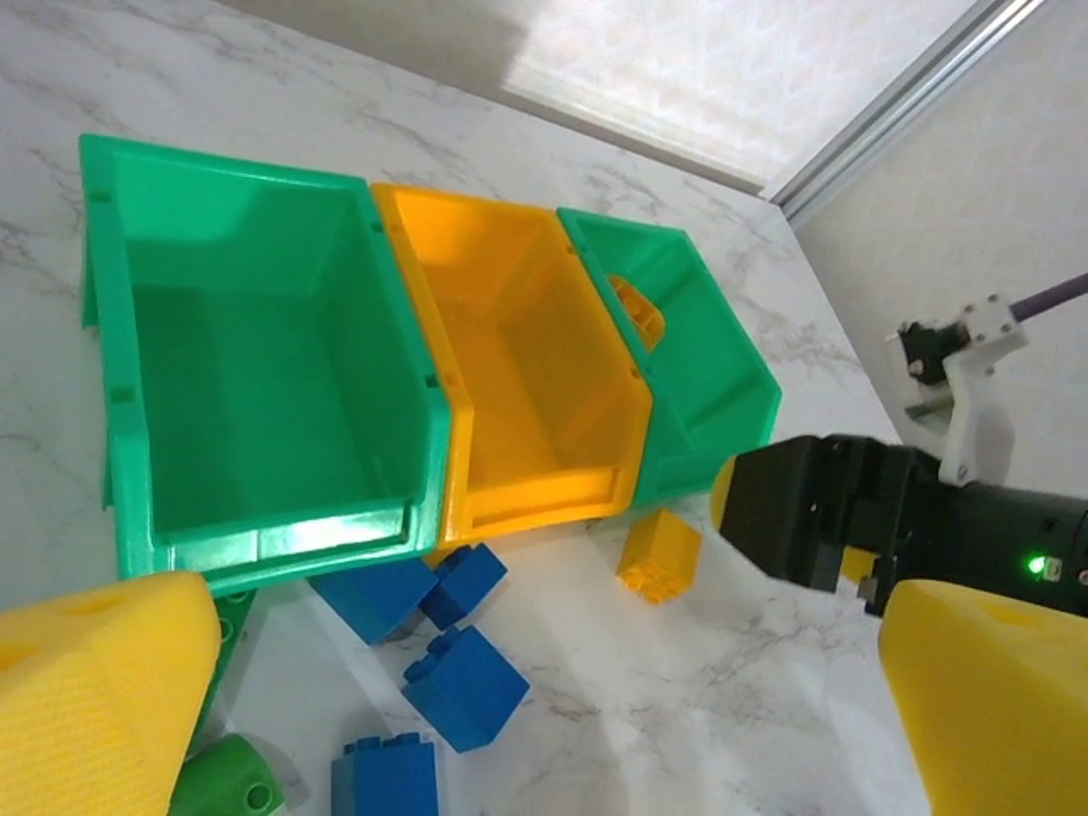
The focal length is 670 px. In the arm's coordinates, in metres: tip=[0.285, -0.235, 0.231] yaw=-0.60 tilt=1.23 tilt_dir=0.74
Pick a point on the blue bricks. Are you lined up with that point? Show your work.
Blue bricks: pixel (463, 685)
Spot straight below the gripper: (256, 773)
Error right in the image ~ 0.074 m
Error up in the image ~ 0.039 m
Image right, in the arm's axes = (cos(yaw), sin(yaw)) = (cos(-0.60), sin(-0.60)) = (0.825, -0.565)
Image up, in the arm's axes = (-sin(yaw), cos(yaw)) = (0.565, 0.825)
Move = error right * image right + error up * image up = 0.074 * (0.825, -0.565) + 0.039 * (0.565, 0.825) = (0.083, -0.010) m
New position = tip + move = (0.285, -0.235) + (0.083, -0.010) = (0.368, -0.245) m
Distance to move = sqrt(0.083**2 + (-0.010)**2) = 0.084 m
Lined up (within 0.02 m)? 0.084 >= 0.02, so no
